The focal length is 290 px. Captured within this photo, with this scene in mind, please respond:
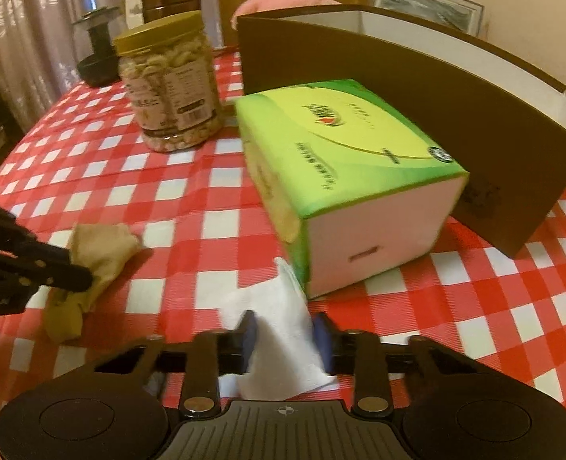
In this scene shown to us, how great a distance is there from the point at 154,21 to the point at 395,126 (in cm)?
27.7

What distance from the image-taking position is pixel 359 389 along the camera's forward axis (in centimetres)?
6.2

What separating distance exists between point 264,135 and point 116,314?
0.500 feet

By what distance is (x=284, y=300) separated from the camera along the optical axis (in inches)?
6.62

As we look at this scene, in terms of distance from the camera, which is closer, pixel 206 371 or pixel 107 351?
pixel 206 371

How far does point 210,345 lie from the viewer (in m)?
0.084

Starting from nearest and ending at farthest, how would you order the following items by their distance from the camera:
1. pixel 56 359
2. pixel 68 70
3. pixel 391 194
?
pixel 391 194
pixel 56 359
pixel 68 70

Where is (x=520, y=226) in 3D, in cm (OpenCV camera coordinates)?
(17.8, -0.6, 17.1)

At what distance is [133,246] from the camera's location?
0.198 m

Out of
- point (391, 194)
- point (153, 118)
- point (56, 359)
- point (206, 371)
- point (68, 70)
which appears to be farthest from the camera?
point (68, 70)

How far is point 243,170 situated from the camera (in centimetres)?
26.4

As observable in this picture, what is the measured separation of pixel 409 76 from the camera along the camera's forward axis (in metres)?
0.178

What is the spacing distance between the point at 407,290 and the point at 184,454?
0.567 ft

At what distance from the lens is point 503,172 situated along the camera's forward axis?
0.162m

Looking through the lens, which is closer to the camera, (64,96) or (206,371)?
(206,371)

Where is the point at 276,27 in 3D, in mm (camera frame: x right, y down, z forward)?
(-7, -193, 236)

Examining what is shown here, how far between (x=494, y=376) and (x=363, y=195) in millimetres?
87

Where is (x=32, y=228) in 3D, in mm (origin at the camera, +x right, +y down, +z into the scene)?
(-265, -7, 232)

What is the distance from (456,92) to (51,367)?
0.336m

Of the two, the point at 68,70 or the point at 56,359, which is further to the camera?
the point at 68,70

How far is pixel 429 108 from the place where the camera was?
0.598ft

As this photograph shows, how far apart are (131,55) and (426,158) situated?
26.1 cm

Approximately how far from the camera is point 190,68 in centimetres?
24.2
